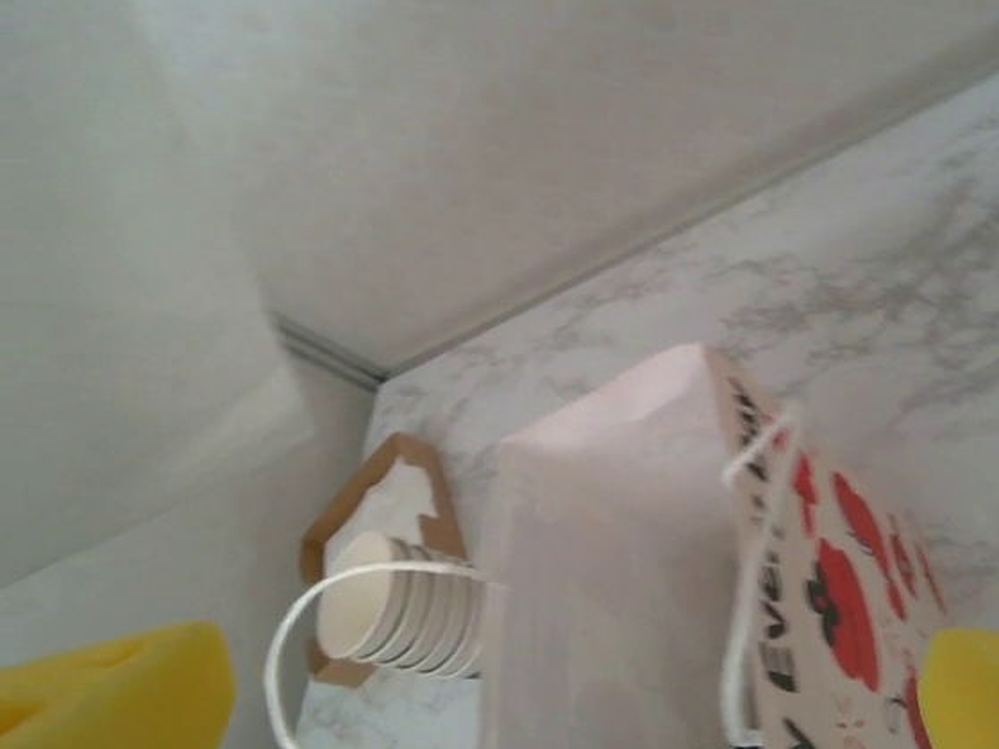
With respect to the gripper tips, the lateral displacement of the red-and-white bag seen at <615, 617> is 1.9 cm to the right.
Depth-wise, along the approach, the red-and-white bag seen at <615, 617> lies in front of the fingers by 19.8 cm.
